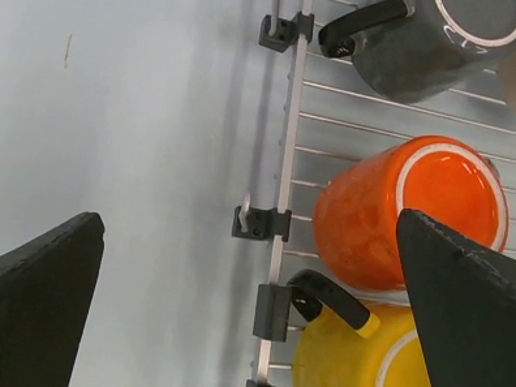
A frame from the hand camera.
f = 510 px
[request] Want the orange mug located at (434, 175) closer to the image centre? Push it from which side, left or right?
[reply] right
[request] Which side of the image centre has room free of the orange mug located at (434, 175), left or right?
[reply] left
